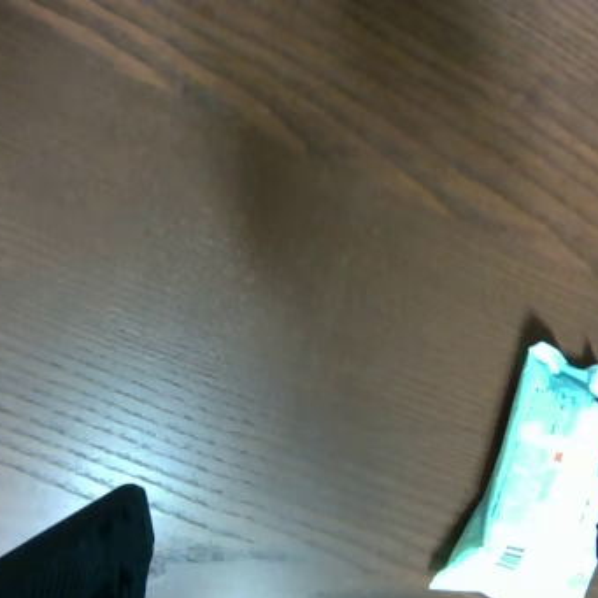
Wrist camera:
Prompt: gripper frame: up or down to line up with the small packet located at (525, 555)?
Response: down

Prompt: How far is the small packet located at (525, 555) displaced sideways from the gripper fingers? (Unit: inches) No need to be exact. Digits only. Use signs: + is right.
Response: +3

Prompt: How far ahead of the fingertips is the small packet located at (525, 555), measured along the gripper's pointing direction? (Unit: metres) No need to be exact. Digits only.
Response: 0.13

